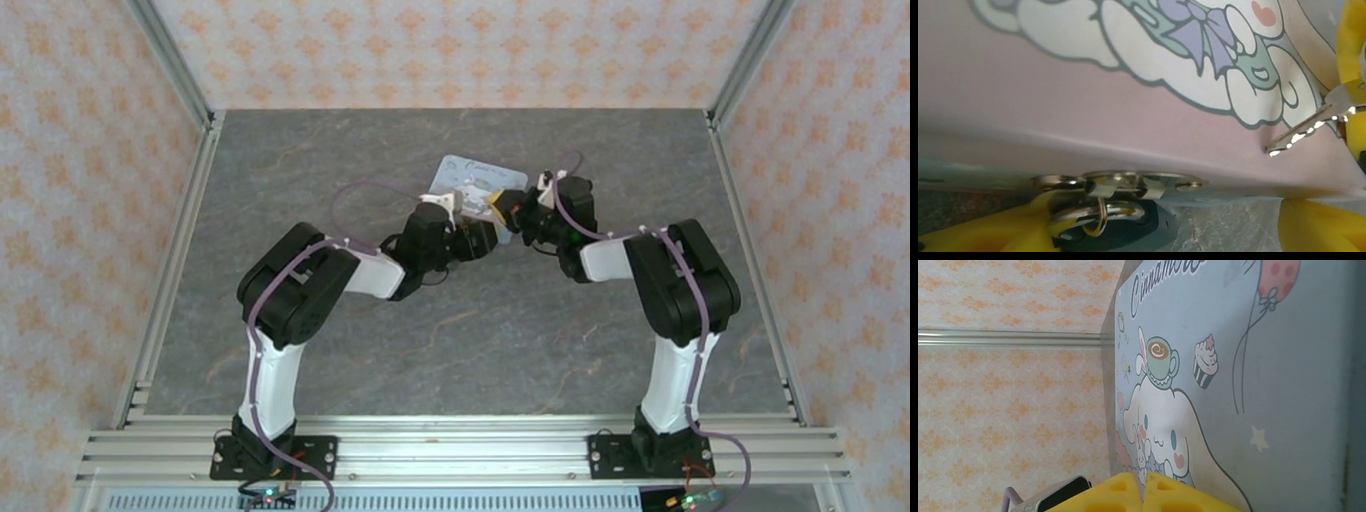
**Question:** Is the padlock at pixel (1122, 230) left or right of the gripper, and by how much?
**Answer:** 1.4cm left

